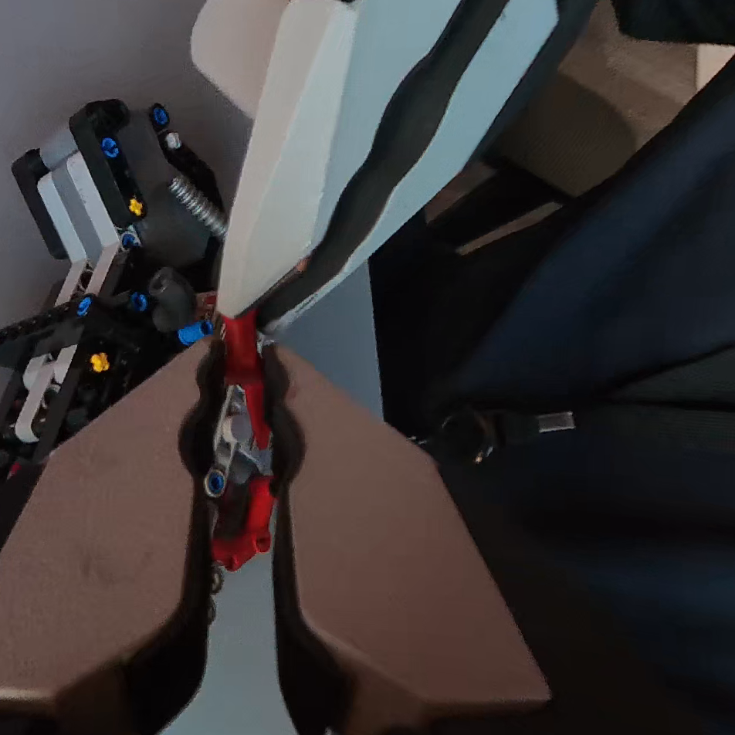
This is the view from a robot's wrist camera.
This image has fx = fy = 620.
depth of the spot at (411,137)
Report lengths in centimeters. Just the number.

14.9

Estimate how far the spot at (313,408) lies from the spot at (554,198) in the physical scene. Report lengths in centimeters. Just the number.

44.1

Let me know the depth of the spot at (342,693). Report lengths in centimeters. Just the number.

6.7

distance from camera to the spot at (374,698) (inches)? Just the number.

2.6

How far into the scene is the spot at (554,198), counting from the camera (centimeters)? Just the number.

50.7

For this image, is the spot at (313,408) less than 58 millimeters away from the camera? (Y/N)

N.

